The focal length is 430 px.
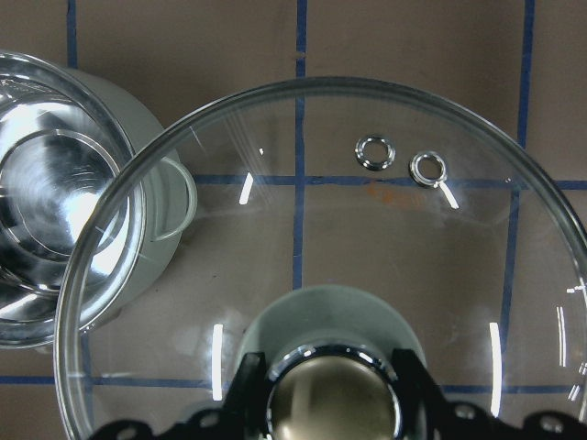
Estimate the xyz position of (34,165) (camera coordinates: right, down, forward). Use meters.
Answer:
(-0.263, -0.055, 0.428)

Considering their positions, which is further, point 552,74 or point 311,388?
point 552,74

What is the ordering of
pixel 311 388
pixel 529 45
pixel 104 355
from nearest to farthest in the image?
1. pixel 311 388
2. pixel 104 355
3. pixel 529 45

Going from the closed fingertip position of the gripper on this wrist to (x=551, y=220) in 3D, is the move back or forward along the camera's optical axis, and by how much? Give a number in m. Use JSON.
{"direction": "forward", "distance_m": 0.030}

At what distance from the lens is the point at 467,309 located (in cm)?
45.7

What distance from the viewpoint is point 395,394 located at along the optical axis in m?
0.130

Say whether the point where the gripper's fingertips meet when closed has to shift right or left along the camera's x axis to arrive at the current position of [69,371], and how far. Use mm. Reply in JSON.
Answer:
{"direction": "left", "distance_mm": 115}

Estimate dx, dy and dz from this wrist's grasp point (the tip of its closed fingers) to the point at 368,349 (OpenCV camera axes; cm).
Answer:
(1.1, -1.7, -2.7)

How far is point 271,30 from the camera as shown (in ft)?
1.459

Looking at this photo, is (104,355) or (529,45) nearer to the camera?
(104,355)

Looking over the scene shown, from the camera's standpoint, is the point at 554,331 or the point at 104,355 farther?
the point at 554,331

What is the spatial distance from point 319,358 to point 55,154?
0.402 m

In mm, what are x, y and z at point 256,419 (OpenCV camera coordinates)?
(-12, 60, 128)

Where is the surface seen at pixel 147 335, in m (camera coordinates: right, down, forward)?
(-0.150, 0.117, 0.433)

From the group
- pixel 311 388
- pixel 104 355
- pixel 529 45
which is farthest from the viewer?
pixel 529 45

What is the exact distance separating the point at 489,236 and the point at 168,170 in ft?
1.079

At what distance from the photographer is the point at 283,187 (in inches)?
17.71

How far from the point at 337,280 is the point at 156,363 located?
20.2 cm

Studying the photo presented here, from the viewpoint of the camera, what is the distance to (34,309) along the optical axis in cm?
40.1

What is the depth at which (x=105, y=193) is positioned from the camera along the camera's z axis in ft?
0.643

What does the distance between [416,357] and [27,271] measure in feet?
1.386

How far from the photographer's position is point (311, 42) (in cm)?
44.6

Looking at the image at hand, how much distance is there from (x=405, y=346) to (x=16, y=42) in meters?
0.505

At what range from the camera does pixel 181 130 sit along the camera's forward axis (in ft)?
0.638

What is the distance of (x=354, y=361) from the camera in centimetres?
13.0

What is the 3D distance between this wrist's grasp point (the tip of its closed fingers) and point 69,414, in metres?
0.120

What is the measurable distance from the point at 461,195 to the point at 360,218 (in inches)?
4.11
